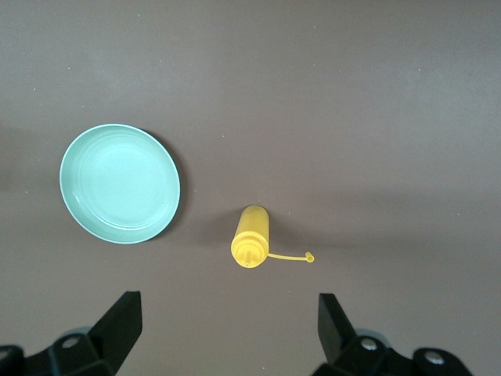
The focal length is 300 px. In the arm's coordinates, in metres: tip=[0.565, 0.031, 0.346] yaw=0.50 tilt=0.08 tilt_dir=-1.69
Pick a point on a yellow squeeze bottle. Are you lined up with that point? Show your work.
Yellow squeeze bottle: at (251, 240)
Spot straight below the gripper: (253, 187)
Error right in the image ~ 0.002 m
Error up in the image ~ -0.040 m
Image right, in the arm's axes = (cos(yaw), sin(yaw)) = (cos(0.50), sin(0.50)) = (0.878, 0.479)
Image up, in the arm's axes = (-sin(yaw), cos(yaw)) = (-0.479, 0.878)
Move = error right * image right + error up * image up = 0.002 * (0.878, 0.479) + (-0.040) * (-0.479, 0.878) = (0.021, -0.034) m
Target = tip + move = (0.565, 0.031) + (0.021, -0.034) = (0.586, -0.003) m
Length of the move = sqrt(0.021**2 + (-0.034)**2) = 0.040 m
Lined up (within 0.02 m)? 0.040 >= 0.02, so no
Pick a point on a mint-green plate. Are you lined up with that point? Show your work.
Mint-green plate: at (119, 178)
Spot straight below the gripper: (253, 187)
Error right in the image ~ -0.224 m
Error up in the image ~ 0.017 m
Image right, in the arm's axes = (cos(yaw), sin(yaw)) = (cos(0.50), sin(0.50)) = (0.878, 0.479)
Image up, in the arm's axes = (-sin(yaw), cos(yaw)) = (-0.479, 0.878)
Move = error right * image right + error up * image up = -0.224 * (0.878, 0.479) + 0.017 * (-0.479, 0.878) = (-0.205, -0.092) m
Target = tip + move = (0.565, 0.031) + (-0.205, -0.092) = (0.360, -0.061) m
Length of the move = sqrt((-0.205)**2 + (-0.092)**2) = 0.225 m
Lined up (within 0.02 m)? 0.225 >= 0.02, so no
